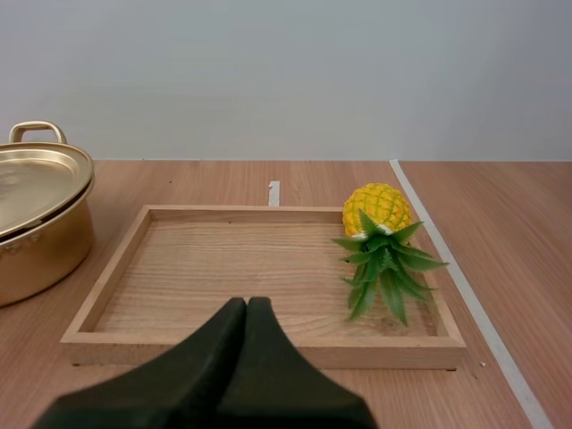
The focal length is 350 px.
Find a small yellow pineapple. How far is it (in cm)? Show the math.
Position in the image: (380, 200)
Edge pixels: (343, 210), (408, 206)
Apparent size = sqrt((408 - 343)^2 + (210 - 206)^2) = 65 px
Actual size: about 5.4 cm
Distance = focal length * actual size / apparent size = 350 * 5.4 / 65 = 29.1 cm
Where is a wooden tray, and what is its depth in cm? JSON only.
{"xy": [185, 258], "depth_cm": 30.8}
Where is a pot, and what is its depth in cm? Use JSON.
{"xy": [46, 176], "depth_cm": 30.0}
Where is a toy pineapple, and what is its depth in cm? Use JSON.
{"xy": [380, 230], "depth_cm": 25.2}
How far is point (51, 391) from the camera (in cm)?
21.9
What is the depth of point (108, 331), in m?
0.24
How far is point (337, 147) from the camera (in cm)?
47.5
